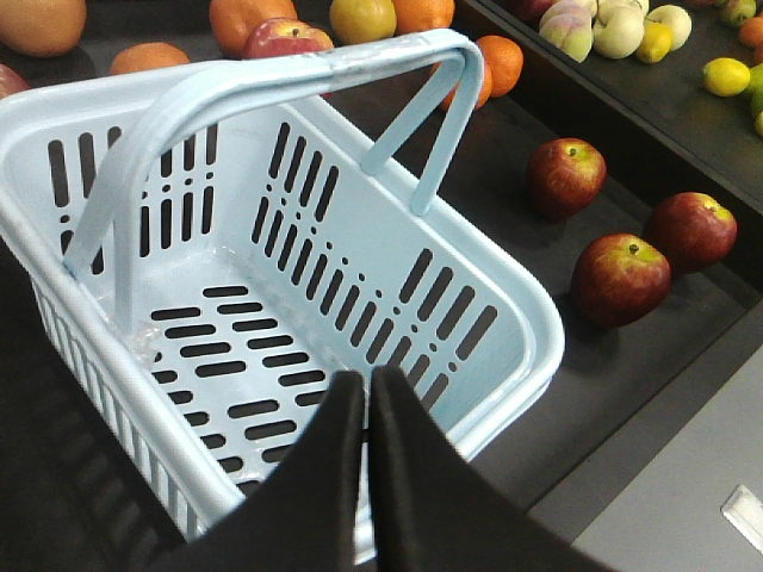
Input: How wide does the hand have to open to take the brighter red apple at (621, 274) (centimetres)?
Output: 8.2
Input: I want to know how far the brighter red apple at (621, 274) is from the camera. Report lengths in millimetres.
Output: 487
